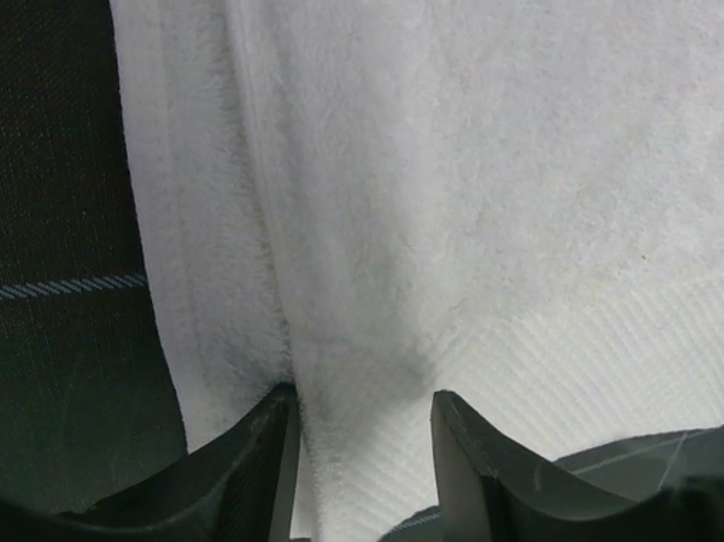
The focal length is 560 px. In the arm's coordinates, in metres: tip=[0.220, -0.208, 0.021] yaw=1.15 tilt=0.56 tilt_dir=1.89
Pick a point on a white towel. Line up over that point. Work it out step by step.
White towel: at (544, 205)
Where the gripper would land: (361, 398)
Offset right in the picture ~ 0.059 m
Offset up in the picture ~ 0.045 m
Picture right, in the arm's axes = (cos(yaw), sin(yaw)) = (cos(1.15), sin(1.15)) = (0.408, 0.913)
Picture up, in the arm's axes = (-sin(yaw), cos(yaw)) = (-0.913, 0.408)
Move = offset right * picture right + offset up * picture up = 0.059 * (0.408, 0.913) + 0.045 * (-0.913, 0.408) = (-0.017, 0.072) m
New position = tip + move = (0.220, -0.208) + (-0.017, 0.072) = (0.203, -0.136) m
Length of the move = sqrt((-0.017)**2 + 0.072**2) = 0.074 m
Lined up before the move (within 0.02 m)? 0.074 >= 0.02, so no
